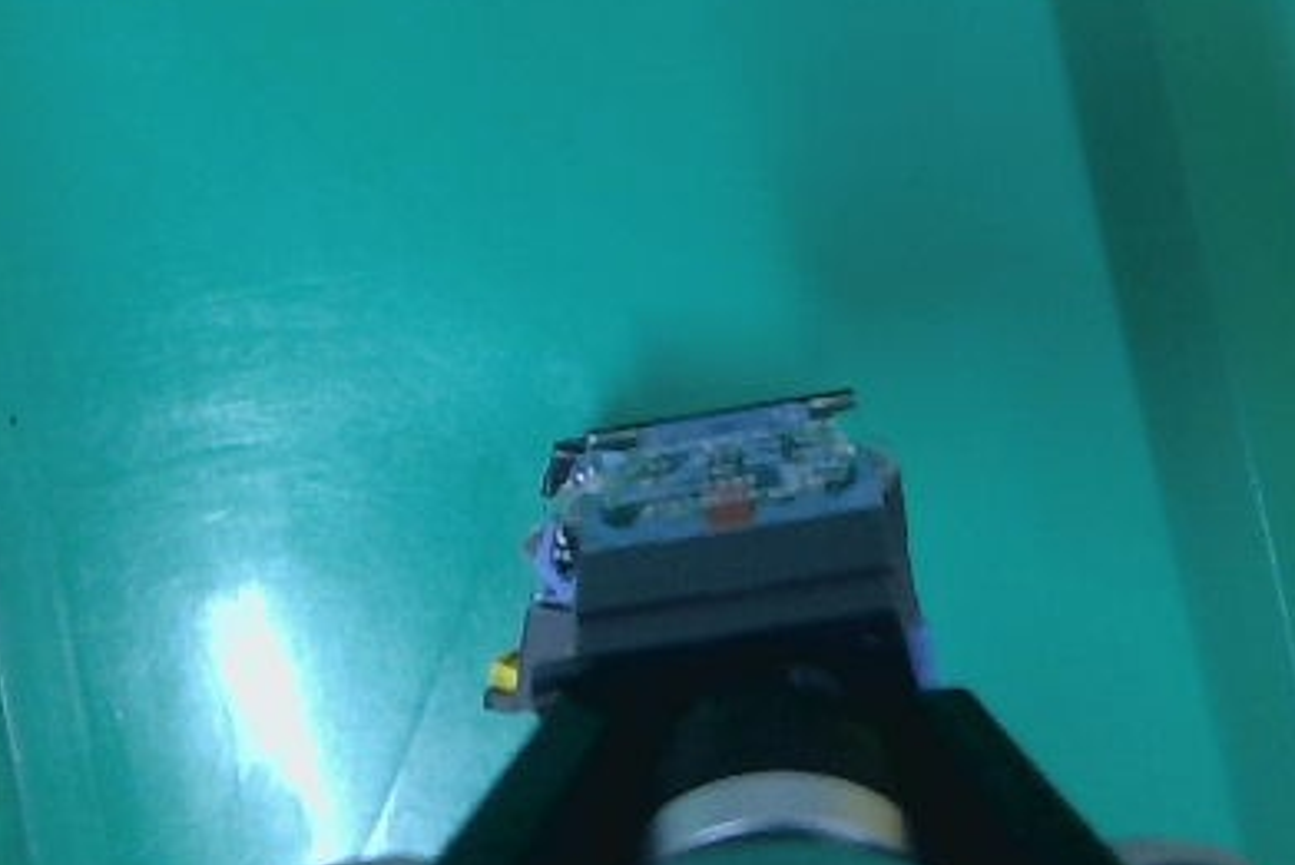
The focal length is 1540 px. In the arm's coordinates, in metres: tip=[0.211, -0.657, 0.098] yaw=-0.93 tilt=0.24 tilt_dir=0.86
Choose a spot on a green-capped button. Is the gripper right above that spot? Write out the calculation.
Green-capped button: at (723, 538)
Spot straight below the gripper: (750, 639)
Gap right in the picture ≈ -0.003 m
Gap up in the picture ≈ 0.025 m
Picture right, in the arm's axes = (cos(yaw), sin(yaw)) = (cos(-0.93), sin(-0.93)) = (0.598, -0.802)
Picture up, in the arm's axes = (-sin(yaw), cos(yaw)) = (0.802, 0.598)
Move = gap right × picture right + gap up × picture up = -0.003 × (0.598, -0.802) + 0.025 × (0.802, 0.598) = (0.018, 0.017) m
Goal = tip + move = (0.211, -0.657) + (0.018, 0.017) = (0.229, -0.640) m
Distance to move = √(0.018² + 0.017²) = 0.025 m
Lined up (within 0.02 m)? 0.025 ≥ 0.02, so no
